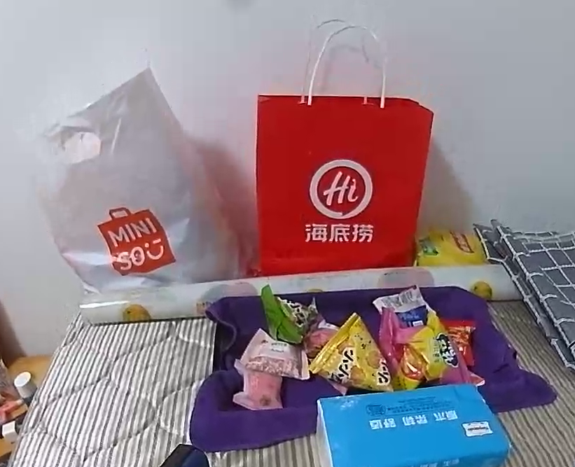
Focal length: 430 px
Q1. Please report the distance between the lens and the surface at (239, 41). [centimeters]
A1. 61 cm

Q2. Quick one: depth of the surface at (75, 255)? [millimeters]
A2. 570 mm

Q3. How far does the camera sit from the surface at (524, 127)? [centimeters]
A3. 67 cm

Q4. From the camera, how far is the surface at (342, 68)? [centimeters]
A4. 63 cm

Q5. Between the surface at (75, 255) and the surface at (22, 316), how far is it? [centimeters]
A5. 34 cm

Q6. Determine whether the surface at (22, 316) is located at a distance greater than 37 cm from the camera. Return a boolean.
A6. true

